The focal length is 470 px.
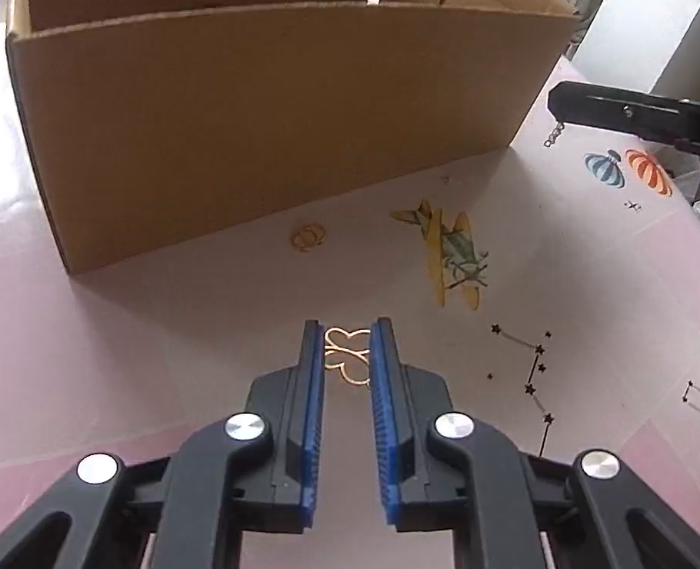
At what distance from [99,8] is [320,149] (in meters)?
0.218

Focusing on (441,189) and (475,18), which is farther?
(441,189)

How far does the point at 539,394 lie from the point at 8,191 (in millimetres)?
287

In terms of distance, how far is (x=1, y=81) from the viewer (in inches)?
9.30

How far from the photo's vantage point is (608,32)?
107.7 centimetres

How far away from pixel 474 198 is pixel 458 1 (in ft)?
0.520

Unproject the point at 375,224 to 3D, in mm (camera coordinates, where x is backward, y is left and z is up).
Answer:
(-247, -13, 31)

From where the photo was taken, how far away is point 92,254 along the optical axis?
0.180 metres

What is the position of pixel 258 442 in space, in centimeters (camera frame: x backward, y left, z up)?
(-7.7, 1.5, -2.7)

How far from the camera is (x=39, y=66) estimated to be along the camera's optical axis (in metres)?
0.102

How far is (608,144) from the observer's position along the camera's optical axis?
380mm

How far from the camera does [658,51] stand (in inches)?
37.80

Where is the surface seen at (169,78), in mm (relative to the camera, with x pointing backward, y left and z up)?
(-132, 58, 65)

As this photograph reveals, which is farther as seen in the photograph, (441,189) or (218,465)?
(441,189)

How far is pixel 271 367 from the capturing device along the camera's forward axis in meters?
0.188

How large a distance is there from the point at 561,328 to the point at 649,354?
71 millimetres

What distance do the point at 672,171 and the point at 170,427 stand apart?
168.5cm

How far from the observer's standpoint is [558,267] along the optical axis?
0.265 metres

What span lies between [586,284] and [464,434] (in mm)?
224

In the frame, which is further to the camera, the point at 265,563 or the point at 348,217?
the point at 348,217

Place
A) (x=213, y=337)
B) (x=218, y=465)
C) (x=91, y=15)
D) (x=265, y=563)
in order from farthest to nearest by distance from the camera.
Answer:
(x=91, y=15) > (x=213, y=337) > (x=265, y=563) > (x=218, y=465)

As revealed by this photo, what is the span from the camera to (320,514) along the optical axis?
0.160 m

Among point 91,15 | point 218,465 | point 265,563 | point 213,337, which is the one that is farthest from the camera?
point 91,15
